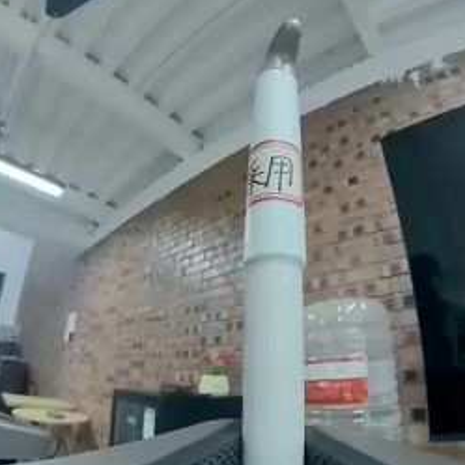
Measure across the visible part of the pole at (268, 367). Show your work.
True size ~ 2.1 cm
Edges: (243, 367), (303, 367)
Size in pixels = 303 - 243 = 60 px
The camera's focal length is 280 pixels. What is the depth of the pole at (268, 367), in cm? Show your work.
Depth = focal length * true size / size in pixels = 280 * 2.1 / 60 = 9.8 cm
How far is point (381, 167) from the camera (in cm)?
118.3
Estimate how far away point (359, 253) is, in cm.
112.5
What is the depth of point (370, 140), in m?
1.260
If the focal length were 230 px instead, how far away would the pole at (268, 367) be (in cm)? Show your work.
Depth = focal length * true size / size in pixels = 230 * 2.1 / 60 = 8.1 cm
